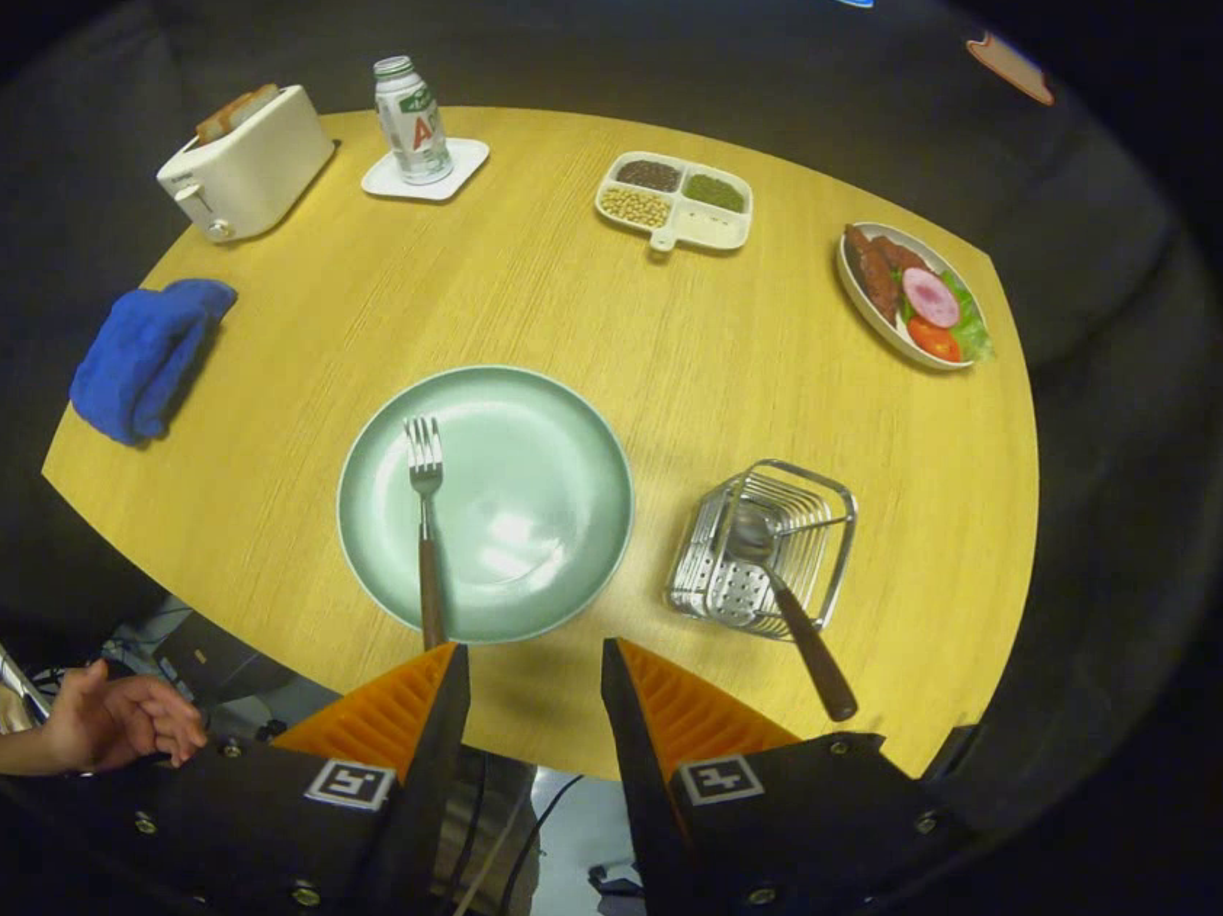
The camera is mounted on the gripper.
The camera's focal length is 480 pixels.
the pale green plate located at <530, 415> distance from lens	34.4 cm
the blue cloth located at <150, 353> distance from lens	30.5 cm
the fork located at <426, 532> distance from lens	31.7 cm
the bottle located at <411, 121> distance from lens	34.3 cm
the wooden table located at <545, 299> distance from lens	38.7 cm
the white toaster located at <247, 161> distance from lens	33.8 cm
